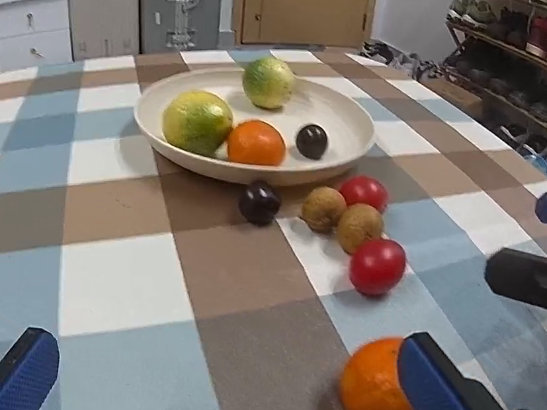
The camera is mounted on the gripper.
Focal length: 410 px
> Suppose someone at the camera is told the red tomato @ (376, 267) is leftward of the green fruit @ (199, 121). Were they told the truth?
No
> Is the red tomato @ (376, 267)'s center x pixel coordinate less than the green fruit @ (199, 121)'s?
No
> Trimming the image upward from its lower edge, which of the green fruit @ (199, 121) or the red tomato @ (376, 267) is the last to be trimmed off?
The green fruit
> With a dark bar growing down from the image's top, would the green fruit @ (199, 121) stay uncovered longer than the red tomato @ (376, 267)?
No
